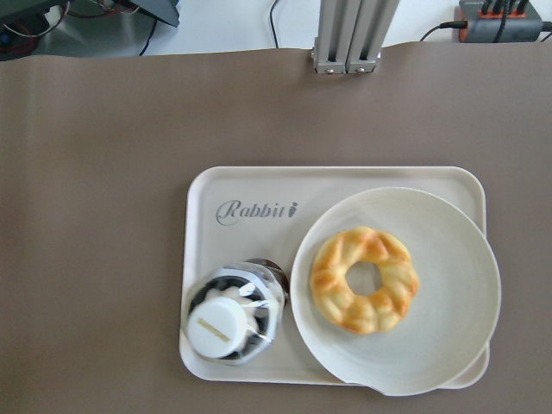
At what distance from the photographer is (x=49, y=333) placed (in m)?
0.430

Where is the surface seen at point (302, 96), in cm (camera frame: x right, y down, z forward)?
(2.8, -12.1, 43.9)

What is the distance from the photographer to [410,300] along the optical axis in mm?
381

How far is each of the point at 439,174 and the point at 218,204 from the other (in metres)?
0.234

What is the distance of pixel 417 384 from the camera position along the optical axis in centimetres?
38.4

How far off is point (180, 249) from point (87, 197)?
12.2cm

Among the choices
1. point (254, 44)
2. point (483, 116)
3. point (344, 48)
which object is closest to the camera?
point (344, 48)

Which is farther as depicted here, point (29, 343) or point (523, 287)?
point (29, 343)

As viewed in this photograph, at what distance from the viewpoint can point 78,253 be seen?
1.438ft

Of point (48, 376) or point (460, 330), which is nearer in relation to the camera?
point (460, 330)

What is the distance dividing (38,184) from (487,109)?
1.639ft

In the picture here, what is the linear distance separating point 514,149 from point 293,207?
23.7cm

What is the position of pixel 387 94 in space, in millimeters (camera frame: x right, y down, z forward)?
(119, -120, 431)

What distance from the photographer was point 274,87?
17.43 inches

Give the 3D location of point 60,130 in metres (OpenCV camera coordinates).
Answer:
(-0.248, -0.086, 0.456)

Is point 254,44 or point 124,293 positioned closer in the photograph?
point 124,293

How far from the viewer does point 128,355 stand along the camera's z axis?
421 millimetres

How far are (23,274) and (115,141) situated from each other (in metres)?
0.178

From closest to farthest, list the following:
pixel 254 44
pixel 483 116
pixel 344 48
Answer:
pixel 344 48
pixel 483 116
pixel 254 44

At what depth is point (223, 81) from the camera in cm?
44.8

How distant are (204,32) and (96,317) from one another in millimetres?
406

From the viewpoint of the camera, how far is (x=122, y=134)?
451mm

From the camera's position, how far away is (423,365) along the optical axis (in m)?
0.391
